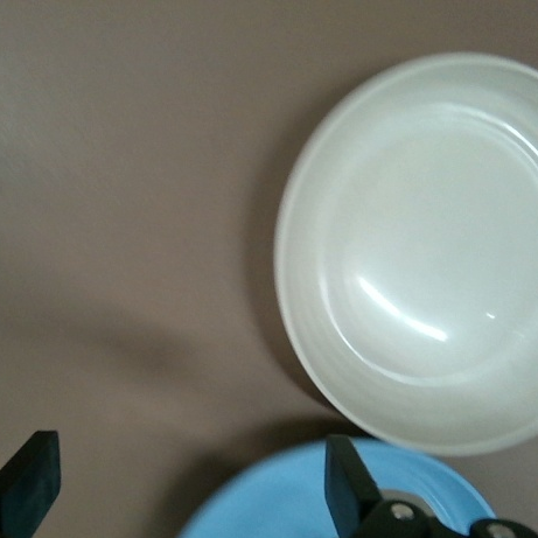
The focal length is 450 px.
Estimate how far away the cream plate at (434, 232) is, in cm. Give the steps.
Physical size ≈ 19.5 cm
Edges: (433, 57), (433, 452)
Apparent size = 452 − 57 = 395 px
Distance from the camera = focal length × physical size ÷ apparent size = 450 × 19.5 ÷ 395 = 22.2 cm
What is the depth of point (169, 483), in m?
0.24
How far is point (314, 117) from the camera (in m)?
0.23
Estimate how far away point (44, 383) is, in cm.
22.5
